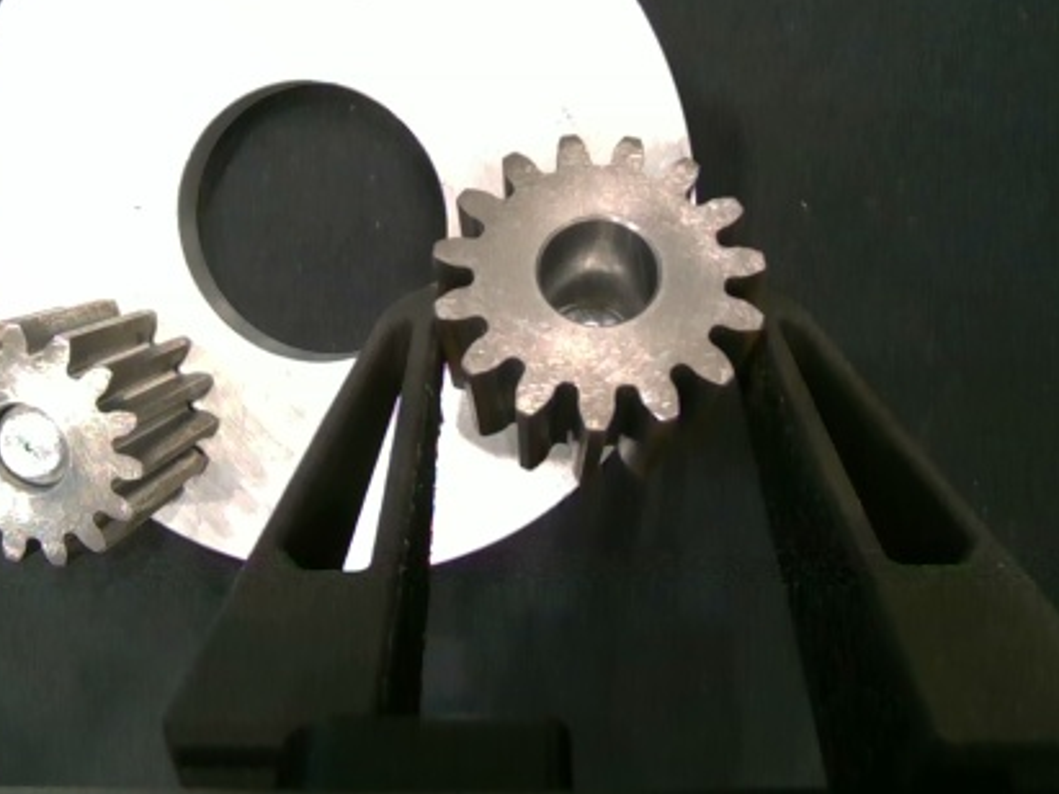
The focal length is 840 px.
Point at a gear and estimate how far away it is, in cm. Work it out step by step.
Location: (65, 418)
Edges: (39, 313), (90, 547)
Size in the image = √((90 − 39)² + (547 − 313)²) = 239 px
Physical size ≈ 4.0 cm
Distance from the camera = focal length × physical size / size in the image = 840 × 4.0 / 239 = 14.1 cm
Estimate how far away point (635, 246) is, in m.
0.110
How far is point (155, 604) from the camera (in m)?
0.182
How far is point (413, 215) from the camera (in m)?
0.155
